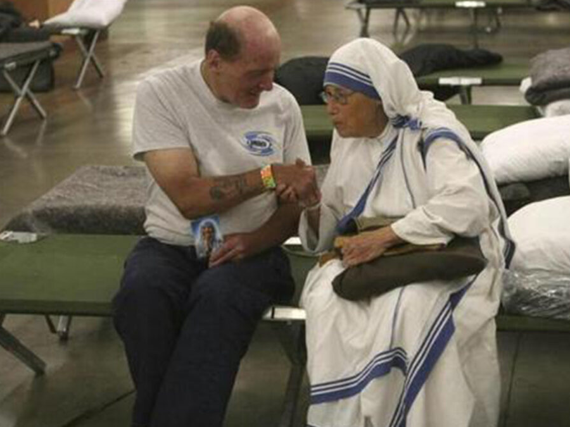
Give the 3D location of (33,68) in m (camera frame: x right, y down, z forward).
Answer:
(-1.57, -0.91, 7.84)

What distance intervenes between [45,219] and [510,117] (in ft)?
7.77

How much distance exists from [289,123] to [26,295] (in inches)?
32.1

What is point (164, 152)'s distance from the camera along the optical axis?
3131 mm

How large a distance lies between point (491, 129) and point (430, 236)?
250cm

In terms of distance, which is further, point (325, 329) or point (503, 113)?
point (503, 113)

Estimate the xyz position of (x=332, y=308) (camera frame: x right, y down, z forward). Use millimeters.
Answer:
(113, 224, 2939)

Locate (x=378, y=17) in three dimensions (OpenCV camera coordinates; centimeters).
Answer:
(94, -197, 1247)

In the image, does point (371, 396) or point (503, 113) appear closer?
point (371, 396)

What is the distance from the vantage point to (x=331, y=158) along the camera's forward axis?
318 centimetres

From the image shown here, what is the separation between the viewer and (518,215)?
3.53 metres

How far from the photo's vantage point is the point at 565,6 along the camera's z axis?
31.5 feet

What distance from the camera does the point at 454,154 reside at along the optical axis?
9.69 ft

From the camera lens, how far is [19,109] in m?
8.22

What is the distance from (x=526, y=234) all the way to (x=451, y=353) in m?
0.64

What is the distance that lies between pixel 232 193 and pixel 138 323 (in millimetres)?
397

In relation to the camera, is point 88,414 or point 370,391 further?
point 88,414

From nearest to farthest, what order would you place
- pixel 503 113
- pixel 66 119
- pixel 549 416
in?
pixel 549 416 < pixel 503 113 < pixel 66 119

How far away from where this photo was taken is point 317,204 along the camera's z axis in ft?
10.4

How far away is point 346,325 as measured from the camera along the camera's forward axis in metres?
2.91

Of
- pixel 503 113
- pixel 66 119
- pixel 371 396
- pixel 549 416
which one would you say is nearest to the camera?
pixel 371 396

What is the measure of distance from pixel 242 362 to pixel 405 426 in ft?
3.82

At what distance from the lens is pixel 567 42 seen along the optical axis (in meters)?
10.5
